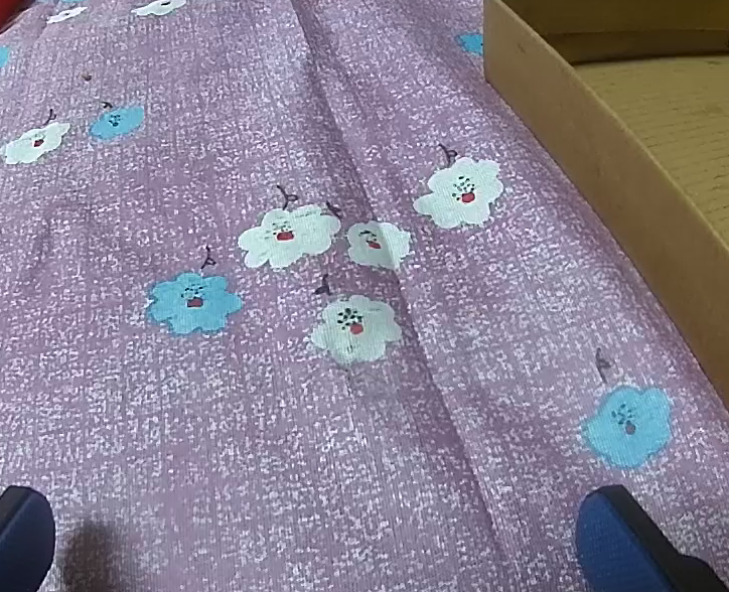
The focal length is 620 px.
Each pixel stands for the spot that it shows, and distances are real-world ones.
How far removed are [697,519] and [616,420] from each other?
2.9 centimetres

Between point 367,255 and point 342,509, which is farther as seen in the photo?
point 367,255

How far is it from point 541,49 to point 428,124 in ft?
0.146

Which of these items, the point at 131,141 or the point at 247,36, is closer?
the point at 131,141

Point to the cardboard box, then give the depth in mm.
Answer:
(654, 197), 131 mm

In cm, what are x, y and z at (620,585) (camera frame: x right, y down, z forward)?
(4.3, 4.7, 8.8)

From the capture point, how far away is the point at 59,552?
109 millimetres

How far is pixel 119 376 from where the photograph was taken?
0.137 m

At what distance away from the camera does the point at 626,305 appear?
5.59 inches

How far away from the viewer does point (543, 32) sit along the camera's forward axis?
19.8cm

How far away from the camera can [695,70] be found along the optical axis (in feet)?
0.706

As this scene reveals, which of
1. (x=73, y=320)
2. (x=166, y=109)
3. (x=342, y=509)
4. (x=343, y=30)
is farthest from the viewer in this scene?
(x=343, y=30)

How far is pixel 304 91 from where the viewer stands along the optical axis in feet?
0.662

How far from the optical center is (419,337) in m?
0.142

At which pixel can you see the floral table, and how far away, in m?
[282,117], 0.193 m

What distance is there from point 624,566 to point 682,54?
0.714ft

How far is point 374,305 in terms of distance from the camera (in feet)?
0.485

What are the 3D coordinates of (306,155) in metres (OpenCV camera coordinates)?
(-0.017, -0.042, 0.181)

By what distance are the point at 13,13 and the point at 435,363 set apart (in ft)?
1.010
